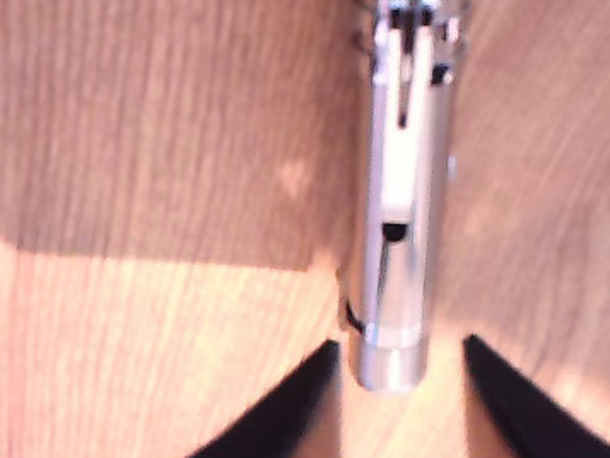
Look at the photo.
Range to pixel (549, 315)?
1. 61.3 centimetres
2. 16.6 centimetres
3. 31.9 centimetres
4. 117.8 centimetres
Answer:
2. 16.6 centimetres
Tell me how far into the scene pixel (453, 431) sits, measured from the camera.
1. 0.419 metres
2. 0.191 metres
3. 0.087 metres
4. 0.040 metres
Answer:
2. 0.191 metres
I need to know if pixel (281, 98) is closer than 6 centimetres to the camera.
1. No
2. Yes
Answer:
1. No
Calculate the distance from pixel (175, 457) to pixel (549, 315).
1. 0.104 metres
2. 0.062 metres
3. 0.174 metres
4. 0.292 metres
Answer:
1. 0.104 metres
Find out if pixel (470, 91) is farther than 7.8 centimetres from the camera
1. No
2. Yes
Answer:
2. Yes
